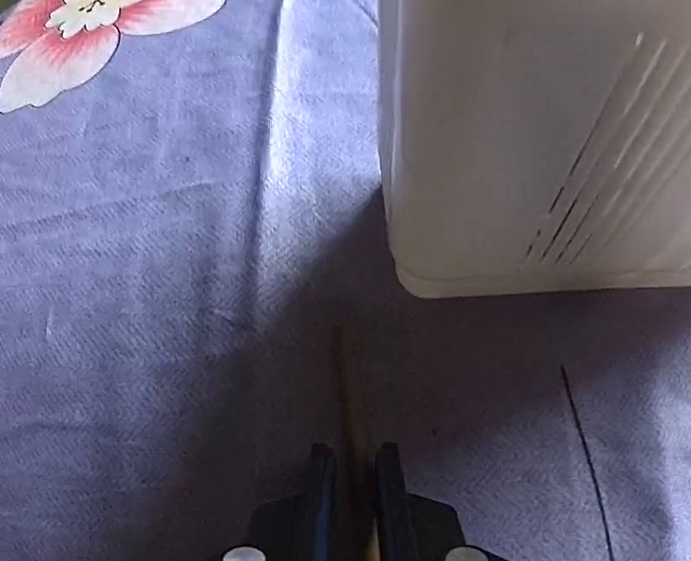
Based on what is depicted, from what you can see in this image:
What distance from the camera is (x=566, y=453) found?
12.5 cm

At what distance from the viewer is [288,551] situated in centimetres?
8.2

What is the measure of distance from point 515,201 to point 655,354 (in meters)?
0.079

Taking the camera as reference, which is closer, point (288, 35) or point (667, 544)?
point (667, 544)

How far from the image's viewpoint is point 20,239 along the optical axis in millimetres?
164

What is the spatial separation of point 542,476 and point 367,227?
0.290ft

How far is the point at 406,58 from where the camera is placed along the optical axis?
0.076 m

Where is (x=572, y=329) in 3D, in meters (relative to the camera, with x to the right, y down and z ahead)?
(0.066, 0.013, 0.141)

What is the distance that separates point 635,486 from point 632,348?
0.042 meters

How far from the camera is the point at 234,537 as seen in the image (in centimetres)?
11.8

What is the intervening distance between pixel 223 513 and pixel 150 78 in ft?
0.566

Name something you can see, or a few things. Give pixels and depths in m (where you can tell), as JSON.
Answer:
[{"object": "holder", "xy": [628, 60], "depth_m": 0.064}, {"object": "light wooden chopstick", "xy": [370, 542]}, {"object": "round table", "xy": [120, 255], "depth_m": 0.158}]

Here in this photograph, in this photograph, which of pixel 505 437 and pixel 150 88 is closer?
pixel 505 437

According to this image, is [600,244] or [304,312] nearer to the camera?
[600,244]

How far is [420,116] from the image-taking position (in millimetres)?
83

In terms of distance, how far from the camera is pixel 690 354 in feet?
0.448

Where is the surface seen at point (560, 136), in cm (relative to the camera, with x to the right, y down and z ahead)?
(3.6, -2.5, 8.2)

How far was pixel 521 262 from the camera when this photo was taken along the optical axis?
0.416 ft
